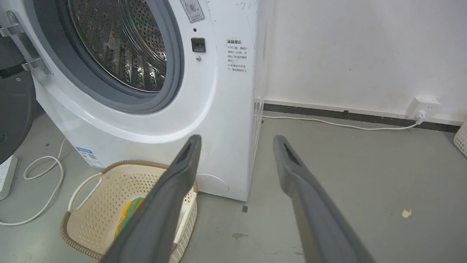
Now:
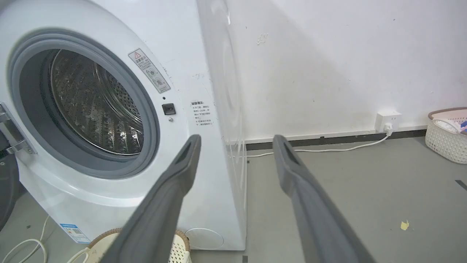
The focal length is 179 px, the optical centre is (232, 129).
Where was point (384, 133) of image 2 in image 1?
[414, 121]
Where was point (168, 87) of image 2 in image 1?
[202, 16]
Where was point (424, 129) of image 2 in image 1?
[458, 126]
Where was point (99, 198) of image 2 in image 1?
[114, 130]
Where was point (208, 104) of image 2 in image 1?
[247, 45]
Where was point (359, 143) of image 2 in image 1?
[383, 125]
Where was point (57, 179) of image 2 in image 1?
[74, 104]
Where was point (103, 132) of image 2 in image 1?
[121, 64]
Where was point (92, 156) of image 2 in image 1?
[109, 86]
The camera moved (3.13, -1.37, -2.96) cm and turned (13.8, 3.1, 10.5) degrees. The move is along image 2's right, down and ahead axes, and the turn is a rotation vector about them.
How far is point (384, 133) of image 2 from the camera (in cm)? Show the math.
Same point in image 1: (414, 121)
Lens distortion: too large to triangulate
Depth ≈ 85.9 cm
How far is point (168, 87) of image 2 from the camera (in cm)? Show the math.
Same point in image 1: (202, 16)
Lens distortion: small
Without the rotation = (202, 16) rotated by (-13.8, -3.1, -10.5) degrees = (181, 75)
Parallax in x = 181 - 168 = 13 px
Pixels from centre = 181 - 232 = -51 px
Depth = (focal length × move right - pixels from centre × move ahead) / parallax = (179 × 3.13 - (-51) × (-2.96)) / 13 = (560.27 - 150.96) / 13 = 409.31 / 13 = 31.5 cm
